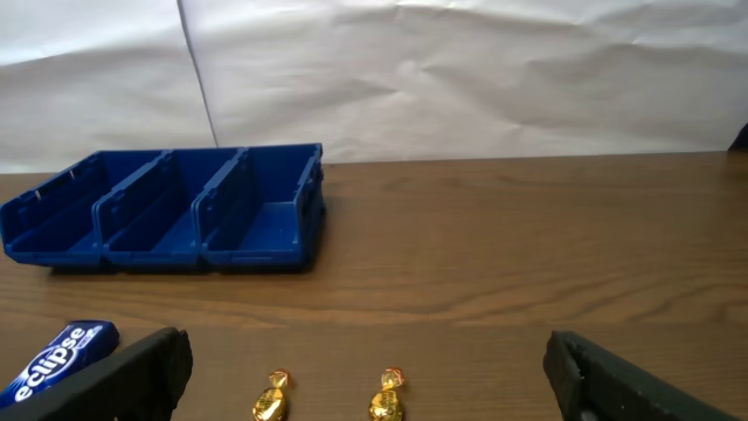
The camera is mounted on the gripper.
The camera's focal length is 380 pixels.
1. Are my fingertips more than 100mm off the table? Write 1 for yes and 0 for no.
1
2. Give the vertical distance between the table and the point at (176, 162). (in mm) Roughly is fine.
Around 68mm
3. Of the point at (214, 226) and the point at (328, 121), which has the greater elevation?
The point at (328, 121)
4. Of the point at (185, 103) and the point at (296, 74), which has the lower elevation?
The point at (185, 103)
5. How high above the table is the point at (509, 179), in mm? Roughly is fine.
Around 0mm
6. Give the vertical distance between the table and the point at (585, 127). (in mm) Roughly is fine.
Around 48mm
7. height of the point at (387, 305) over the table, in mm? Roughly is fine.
Around 0mm
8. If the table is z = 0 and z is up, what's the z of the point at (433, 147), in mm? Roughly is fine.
Around 24mm
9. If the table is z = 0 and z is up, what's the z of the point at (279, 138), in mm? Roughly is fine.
Around 48mm
